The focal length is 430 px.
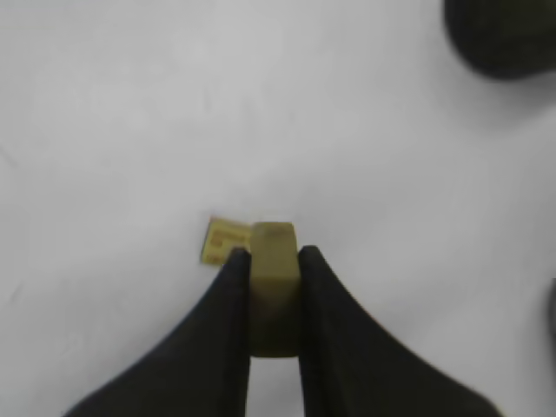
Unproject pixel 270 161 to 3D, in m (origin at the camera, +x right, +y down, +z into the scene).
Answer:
(-0.004, -0.016, 0.210)

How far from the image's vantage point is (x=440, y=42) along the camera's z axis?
21.5 cm

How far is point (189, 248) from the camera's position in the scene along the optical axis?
8.21 inches

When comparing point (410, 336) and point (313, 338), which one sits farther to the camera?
point (410, 336)

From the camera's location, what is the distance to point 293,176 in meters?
0.21

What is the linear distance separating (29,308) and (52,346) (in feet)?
0.07

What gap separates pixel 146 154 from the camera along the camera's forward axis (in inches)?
7.84

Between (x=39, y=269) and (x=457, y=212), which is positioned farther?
(x=457, y=212)

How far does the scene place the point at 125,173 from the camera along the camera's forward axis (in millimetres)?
199

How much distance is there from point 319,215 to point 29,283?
0.14m

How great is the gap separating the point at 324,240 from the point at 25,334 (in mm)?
149

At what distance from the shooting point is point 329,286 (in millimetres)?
95

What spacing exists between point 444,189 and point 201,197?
127 mm

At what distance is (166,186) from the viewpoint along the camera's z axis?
203 millimetres

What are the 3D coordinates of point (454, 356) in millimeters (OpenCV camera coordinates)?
(98, 92, 241)

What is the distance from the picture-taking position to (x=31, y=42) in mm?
184

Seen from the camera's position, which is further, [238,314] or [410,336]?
[410,336]

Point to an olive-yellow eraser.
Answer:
(274, 286)
